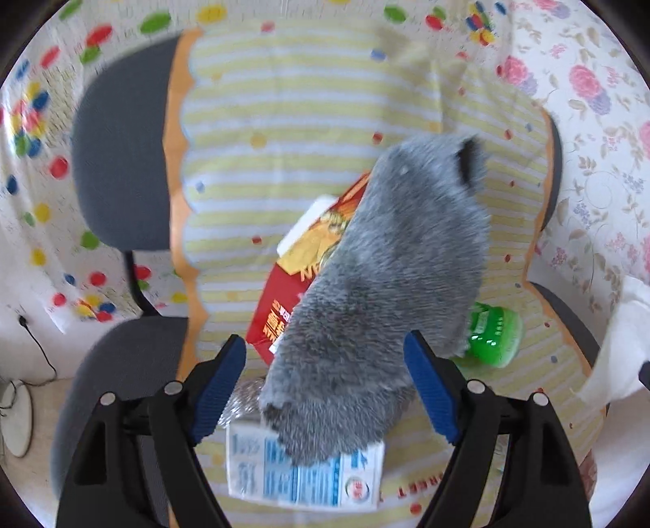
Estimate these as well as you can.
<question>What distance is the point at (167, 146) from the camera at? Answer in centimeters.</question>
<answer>19.0cm</answer>
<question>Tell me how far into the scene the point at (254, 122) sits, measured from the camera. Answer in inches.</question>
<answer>7.6in</answer>
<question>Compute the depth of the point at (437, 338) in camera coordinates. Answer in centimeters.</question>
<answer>14.5cm</answer>
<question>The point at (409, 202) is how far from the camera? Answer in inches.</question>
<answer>6.0in</answer>
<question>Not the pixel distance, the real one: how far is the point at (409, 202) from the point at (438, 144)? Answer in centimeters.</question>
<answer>4.4cm</answer>
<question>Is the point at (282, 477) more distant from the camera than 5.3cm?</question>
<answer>yes</answer>
